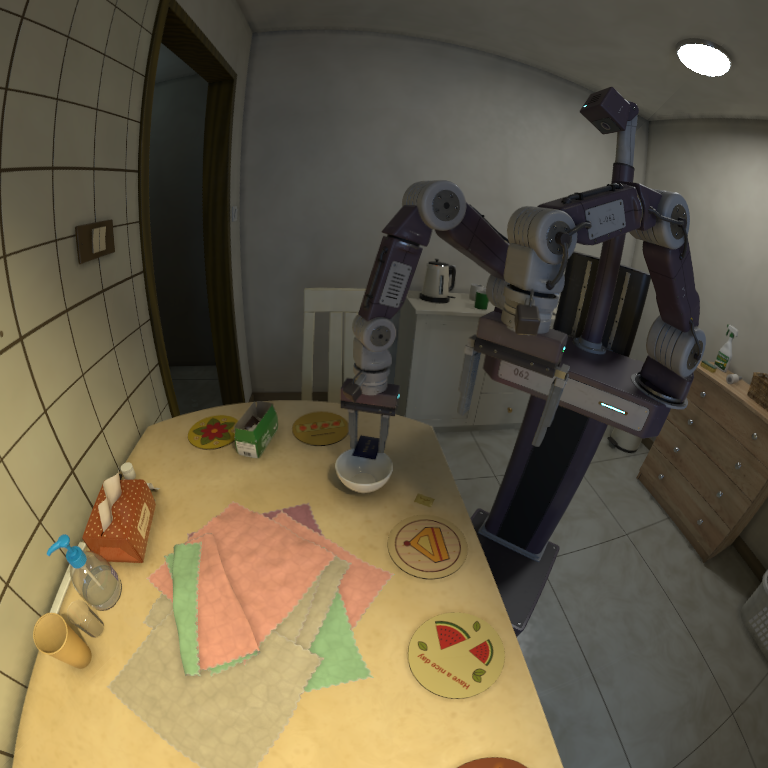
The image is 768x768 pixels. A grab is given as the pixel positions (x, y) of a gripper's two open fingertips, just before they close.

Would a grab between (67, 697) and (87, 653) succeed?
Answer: No

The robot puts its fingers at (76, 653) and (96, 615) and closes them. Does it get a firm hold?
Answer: No

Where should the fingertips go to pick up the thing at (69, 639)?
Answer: [[61, 668], [80, 629]]

